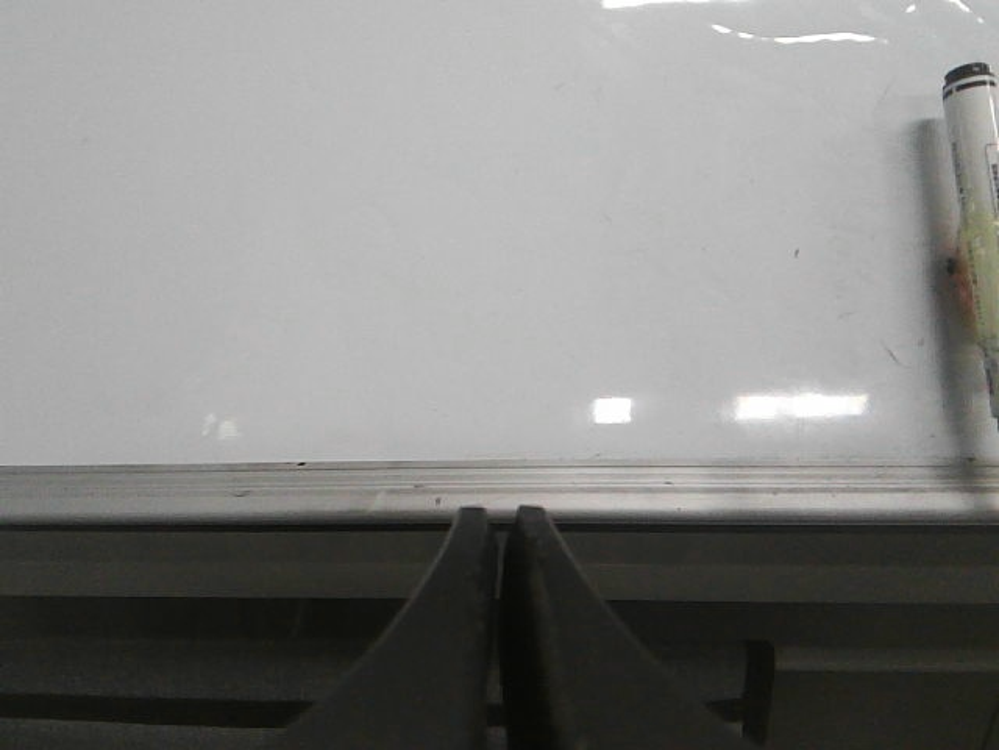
**Question:** In the wrist view, how should the gripper be shifted to sit in line with the marker at column 970, row 85? Report lengths in centimetres. A rough figure will do.
**Answer:** 16 cm to the right, 6 cm up

**Question:** Ignoring left-right and up-down, how far ahead of the fingers along the approach axis is the marker at column 970, row 85? Report lengths in centimetres. A rough figure will do.
**Answer:** Approx. 17 cm

